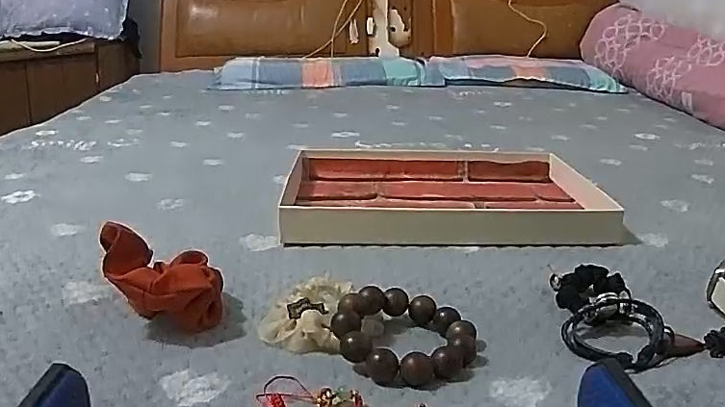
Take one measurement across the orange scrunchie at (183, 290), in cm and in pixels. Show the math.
True size: about 8.5 cm
Opposite edges: (103, 261), (222, 301)
Size in pixels = sqrt((222 - 103)^2 + (301 - 261)^2) = 126 px
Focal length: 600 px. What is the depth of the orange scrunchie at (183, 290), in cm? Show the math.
Distance from the camera = focal length * true size / size in pixels = 600 * 8.5 / 126 = 40.5 cm
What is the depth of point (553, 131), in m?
1.110
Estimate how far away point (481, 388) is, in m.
0.326
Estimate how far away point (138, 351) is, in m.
0.360
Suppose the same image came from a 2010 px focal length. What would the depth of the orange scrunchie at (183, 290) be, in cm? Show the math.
Distance from the camera = focal length * true size / size in pixels = 2010 * 8.5 / 126 = 135.6 cm
